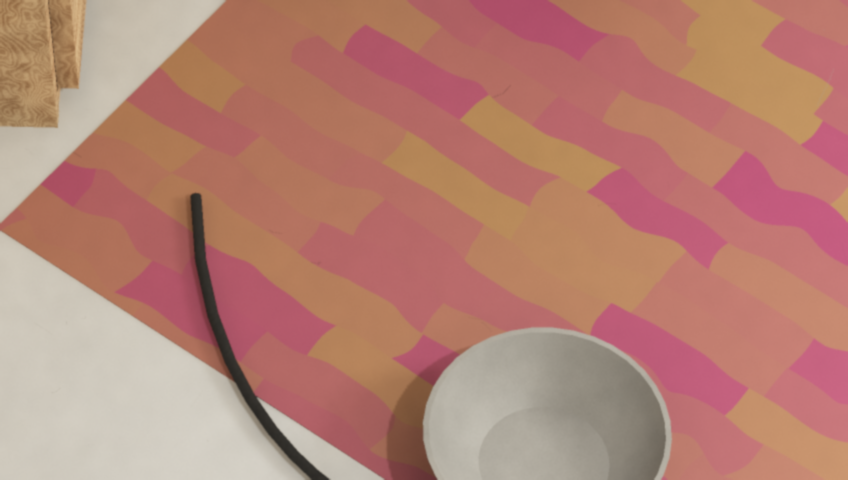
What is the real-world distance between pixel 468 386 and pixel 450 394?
0.045ft

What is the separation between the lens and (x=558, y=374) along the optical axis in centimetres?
175.7

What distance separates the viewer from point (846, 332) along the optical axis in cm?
179.7

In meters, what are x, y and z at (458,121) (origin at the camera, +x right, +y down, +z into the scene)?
(0.020, -0.068, 1.874)

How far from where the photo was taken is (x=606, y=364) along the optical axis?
174.8 centimetres

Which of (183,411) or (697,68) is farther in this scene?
(697,68)

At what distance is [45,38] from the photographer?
1.799m

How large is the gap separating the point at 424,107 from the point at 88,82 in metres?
0.194

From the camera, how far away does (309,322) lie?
1791 mm

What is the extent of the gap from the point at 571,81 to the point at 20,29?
32.3cm

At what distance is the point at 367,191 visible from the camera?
6.048 ft

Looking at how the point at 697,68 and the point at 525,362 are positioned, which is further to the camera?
the point at 697,68

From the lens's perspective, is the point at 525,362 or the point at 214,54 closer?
the point at 525,362

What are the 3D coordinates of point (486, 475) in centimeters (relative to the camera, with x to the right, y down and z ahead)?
(3.3, 12.4, 173.3)

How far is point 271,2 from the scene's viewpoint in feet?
6.302

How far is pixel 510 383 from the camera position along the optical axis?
175.6 cm

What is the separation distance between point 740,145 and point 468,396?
0.797ft

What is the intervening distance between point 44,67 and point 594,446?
372 millimetres

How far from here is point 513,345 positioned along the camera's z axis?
5.742 ft

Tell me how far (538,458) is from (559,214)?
16.4cm

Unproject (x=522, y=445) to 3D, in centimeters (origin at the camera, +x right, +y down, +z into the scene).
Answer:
(5.2, 10.9, 174.4)
